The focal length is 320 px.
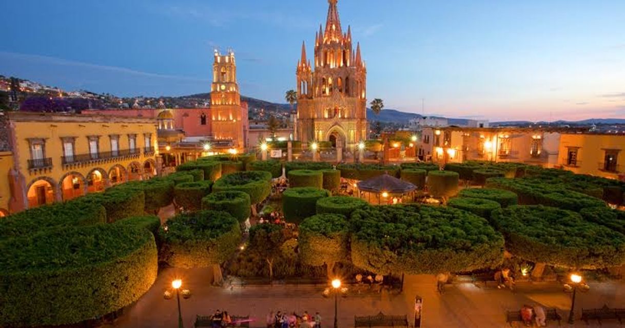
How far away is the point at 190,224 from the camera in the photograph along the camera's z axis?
17.1 metres

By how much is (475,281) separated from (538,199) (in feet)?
30.3

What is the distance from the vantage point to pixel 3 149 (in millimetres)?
26047

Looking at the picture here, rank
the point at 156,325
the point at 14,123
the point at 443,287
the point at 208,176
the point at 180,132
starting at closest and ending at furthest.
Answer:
1. the point at 156,325
2. the point at 443,287
3. the point at 14,123
4. the point at 208,176
5. the point at 180,132

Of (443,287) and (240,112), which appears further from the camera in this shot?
(240,112)

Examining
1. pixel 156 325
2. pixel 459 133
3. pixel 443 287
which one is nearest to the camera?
pixel 156 325

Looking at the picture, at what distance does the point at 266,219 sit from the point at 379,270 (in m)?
14.3

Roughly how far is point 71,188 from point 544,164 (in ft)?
184

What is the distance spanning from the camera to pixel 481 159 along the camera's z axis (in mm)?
45500

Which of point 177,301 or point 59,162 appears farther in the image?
point 59,162

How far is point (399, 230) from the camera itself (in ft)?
50.6

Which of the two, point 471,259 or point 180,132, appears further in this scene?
point 180,132

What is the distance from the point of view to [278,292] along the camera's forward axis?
16594 mm

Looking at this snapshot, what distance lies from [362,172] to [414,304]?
18.9m

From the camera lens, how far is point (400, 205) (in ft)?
65.4

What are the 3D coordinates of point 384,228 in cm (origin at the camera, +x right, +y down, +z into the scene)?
(352, 314, 1580)

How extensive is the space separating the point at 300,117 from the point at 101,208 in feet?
177

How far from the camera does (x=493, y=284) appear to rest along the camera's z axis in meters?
17.2

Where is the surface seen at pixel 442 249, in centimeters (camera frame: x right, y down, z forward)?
(569, 375, 1414)

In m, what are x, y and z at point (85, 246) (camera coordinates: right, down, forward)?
(-9.02, 3.29, 12.87)

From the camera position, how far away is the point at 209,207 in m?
20.9

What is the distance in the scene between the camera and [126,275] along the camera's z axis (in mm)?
12484

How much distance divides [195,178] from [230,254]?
16.6 m
